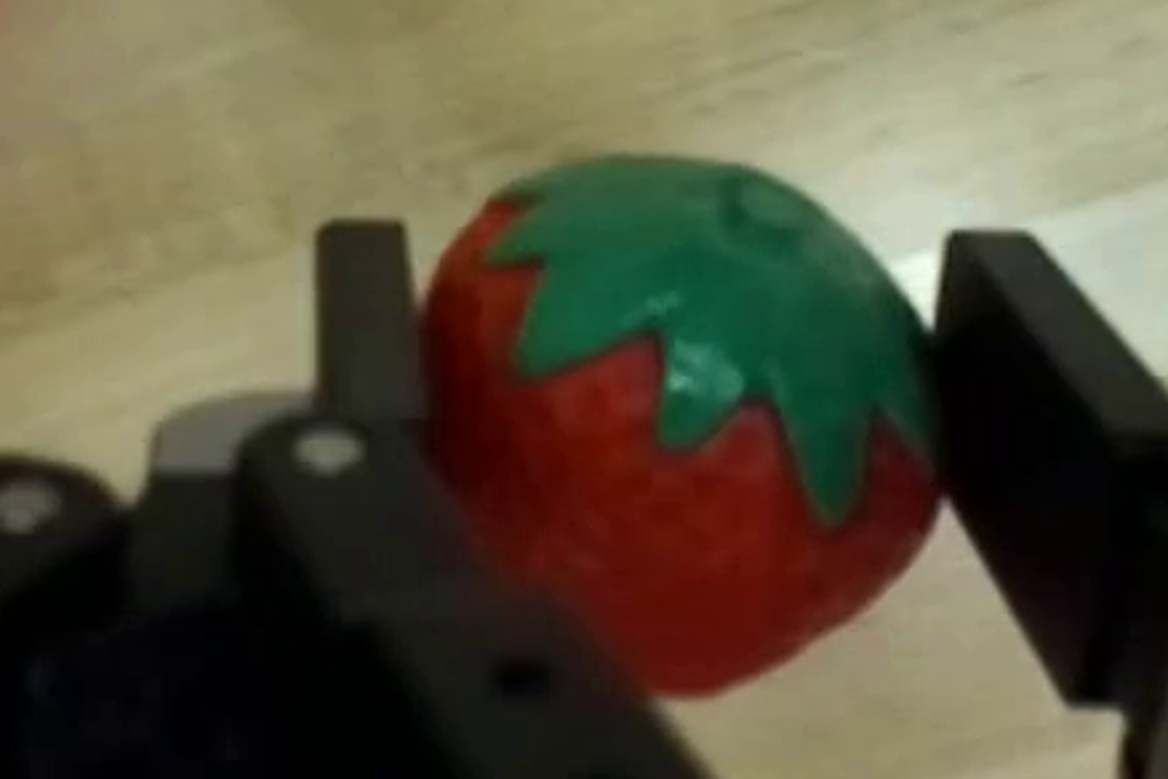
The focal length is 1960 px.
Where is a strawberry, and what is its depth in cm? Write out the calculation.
Pixel: (684, 425)
Edge pixels: (484, 208), (873, 597)
Size in pixels = √((873 − 484)² + (597 − 208)²) = 550 px
Real size ≈ 4.3 cm
Depth = focal length × real size / size in pixels = 1960 × 4.3 / 550 = 15.3 cm
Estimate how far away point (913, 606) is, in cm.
25.9
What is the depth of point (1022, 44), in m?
0.230
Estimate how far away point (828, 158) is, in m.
0.237
